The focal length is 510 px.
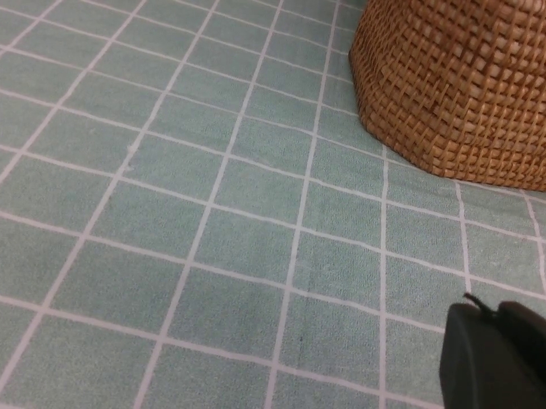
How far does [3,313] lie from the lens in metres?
0.198

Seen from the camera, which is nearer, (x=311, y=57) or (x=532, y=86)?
(x=532, y=86)

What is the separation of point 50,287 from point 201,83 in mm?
173

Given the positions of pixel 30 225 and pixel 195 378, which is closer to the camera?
pixel 195 378

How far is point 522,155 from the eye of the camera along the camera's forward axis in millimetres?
312

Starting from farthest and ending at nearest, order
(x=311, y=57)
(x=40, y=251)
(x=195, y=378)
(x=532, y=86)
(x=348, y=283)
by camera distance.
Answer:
1. (x=311, y=57)
2. (x=532, y=86)
3. (x=348, y=283)
4. (x=40, y=251)
5. (x=195, y=378)

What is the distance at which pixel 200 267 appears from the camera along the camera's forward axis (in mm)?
233

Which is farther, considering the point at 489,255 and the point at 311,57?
the point at 311,57

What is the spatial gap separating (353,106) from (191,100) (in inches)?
4.44

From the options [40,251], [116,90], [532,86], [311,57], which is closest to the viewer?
[40,251]

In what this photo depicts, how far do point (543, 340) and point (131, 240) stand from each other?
0.182 metres

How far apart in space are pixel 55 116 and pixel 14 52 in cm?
6.4

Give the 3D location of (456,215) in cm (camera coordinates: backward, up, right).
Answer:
(-30.1, -0.7, 10.9)

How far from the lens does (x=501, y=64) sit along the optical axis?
0.884ft

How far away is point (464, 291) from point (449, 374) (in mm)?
163

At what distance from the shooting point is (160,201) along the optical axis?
0.256m

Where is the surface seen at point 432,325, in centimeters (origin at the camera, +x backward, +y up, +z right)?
(-24.0, -5.7, 7.5)

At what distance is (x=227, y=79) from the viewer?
1.130 ft

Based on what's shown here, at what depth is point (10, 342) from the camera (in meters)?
0.191

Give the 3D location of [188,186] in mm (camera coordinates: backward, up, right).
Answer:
(-267, 9, -44)

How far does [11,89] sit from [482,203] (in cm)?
28.1

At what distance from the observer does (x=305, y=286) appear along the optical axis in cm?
23.9

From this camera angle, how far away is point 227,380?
0.652 ft
